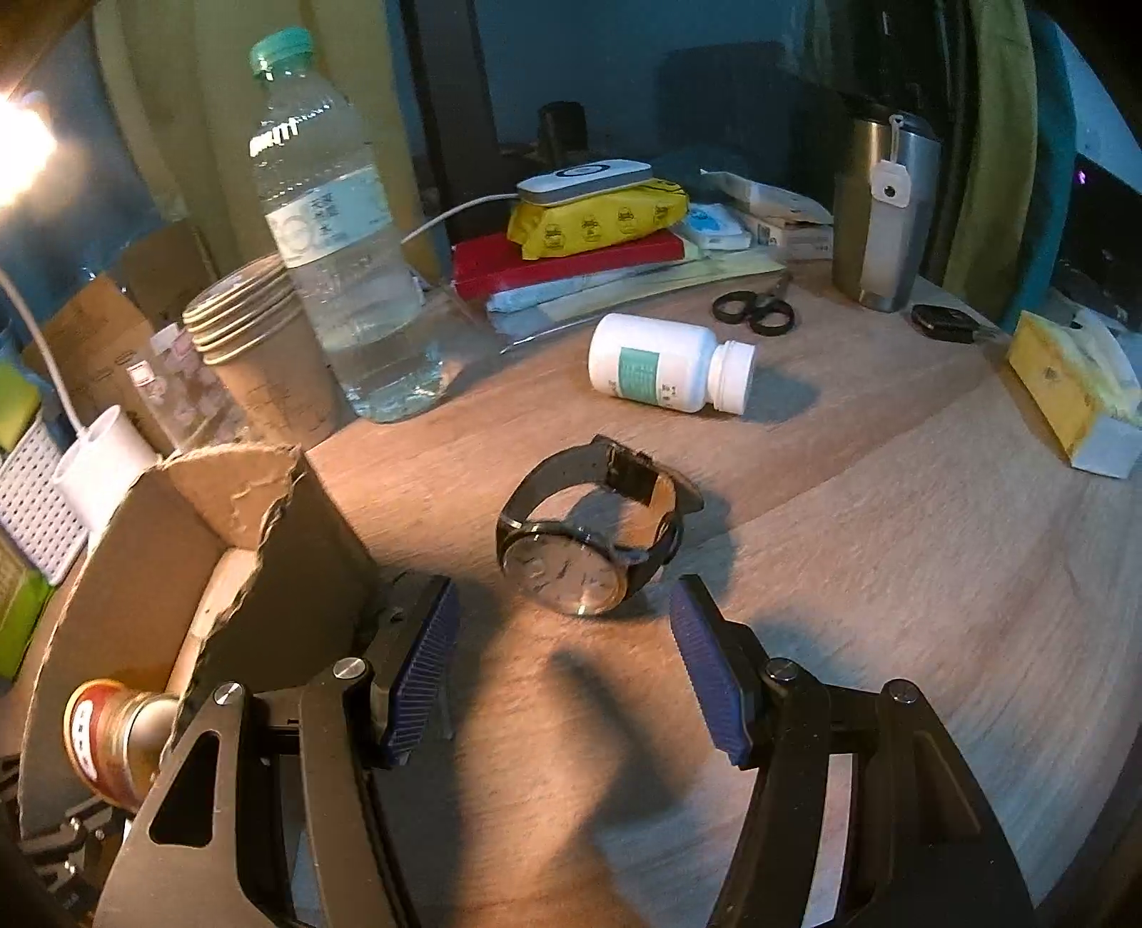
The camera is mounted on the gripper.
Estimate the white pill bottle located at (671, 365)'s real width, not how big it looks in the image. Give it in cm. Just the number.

4.1

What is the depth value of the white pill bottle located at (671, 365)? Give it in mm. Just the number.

190

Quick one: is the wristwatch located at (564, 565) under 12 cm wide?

Yes.

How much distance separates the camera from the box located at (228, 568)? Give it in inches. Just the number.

6.8

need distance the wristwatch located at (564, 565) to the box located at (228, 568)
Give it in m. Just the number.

0.180

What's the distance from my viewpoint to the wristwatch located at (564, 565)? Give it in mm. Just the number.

131

